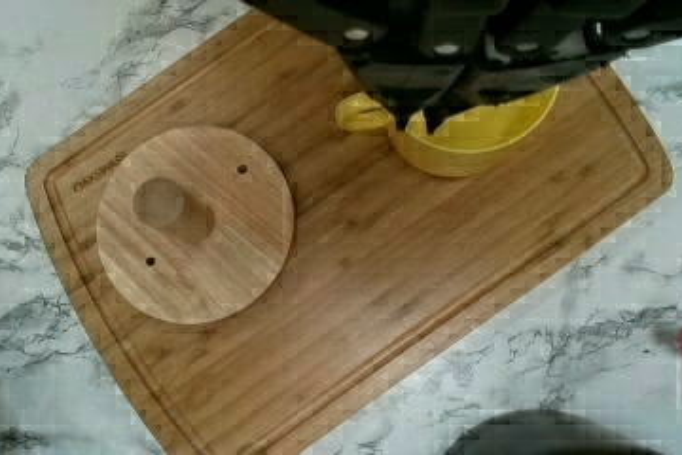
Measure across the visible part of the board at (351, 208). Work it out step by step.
Physical size ~ 30.1 cm
Endpoints: (227, 29), (448, 346)
Size in the image = sqrt((448 - 227)**2 + (346 - 29)**2) = 386 px
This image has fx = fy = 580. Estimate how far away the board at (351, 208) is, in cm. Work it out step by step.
Distance from the camera = focal length * physical size / size in the image = 580 * 30.1 / 386 = 45.2 cm
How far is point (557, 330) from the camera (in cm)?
41.5
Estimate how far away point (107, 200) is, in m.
0.423
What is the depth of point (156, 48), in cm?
48.5
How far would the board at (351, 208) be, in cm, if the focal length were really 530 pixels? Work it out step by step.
Distance from the camera = focal length * physical size / size in the image = 530 * 30.1 / 386 = 41.3 cm
